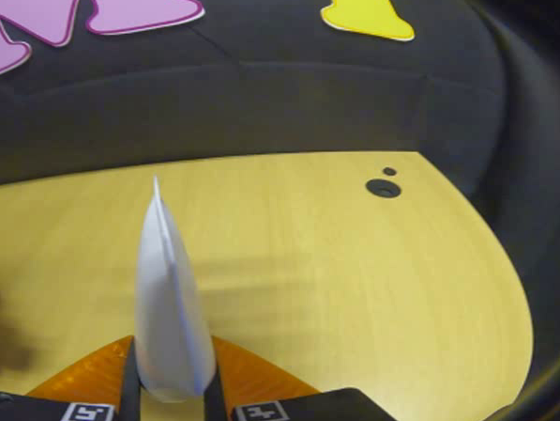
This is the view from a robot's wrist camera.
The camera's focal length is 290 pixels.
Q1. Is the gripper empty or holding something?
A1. Holding something

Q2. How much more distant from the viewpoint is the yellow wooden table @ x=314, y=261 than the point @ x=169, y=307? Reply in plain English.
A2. The range offset of the yellow wooden table @ x=314, y=261 beyond the point @ x=169, y=307 is 0.216 m.

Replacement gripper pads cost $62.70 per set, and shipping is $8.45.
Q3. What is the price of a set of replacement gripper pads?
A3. $62.70

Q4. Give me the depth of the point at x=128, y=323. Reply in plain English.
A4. Along the camera's viewing axis, the point at x=128, y=323 is 0.215 m out.

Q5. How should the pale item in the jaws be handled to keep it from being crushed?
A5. With a light, gentle grip

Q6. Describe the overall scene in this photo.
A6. A gripper with orange parts holds a pale, pointed object above a light wood-grain tabletop. Behind the table is a dark surface with pink or purple and yellow cutout shapes on it. The table has two dark round spots near its far right corner.

